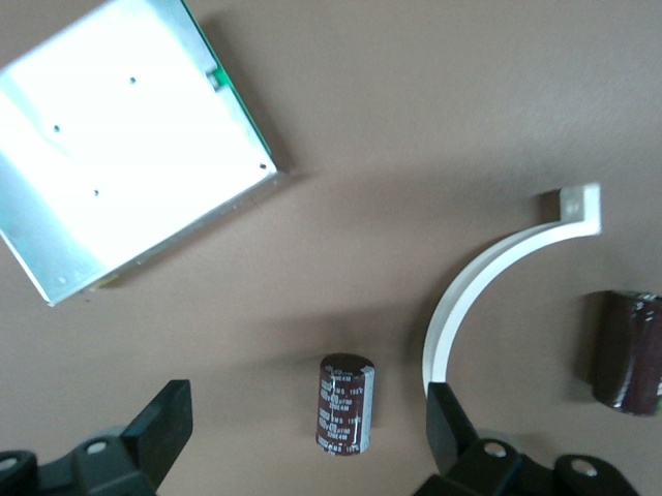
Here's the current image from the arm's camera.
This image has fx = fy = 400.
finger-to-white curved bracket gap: 164 millimeters
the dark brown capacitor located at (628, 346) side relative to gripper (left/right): right
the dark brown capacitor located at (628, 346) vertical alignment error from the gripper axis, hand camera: 9 millimeters up
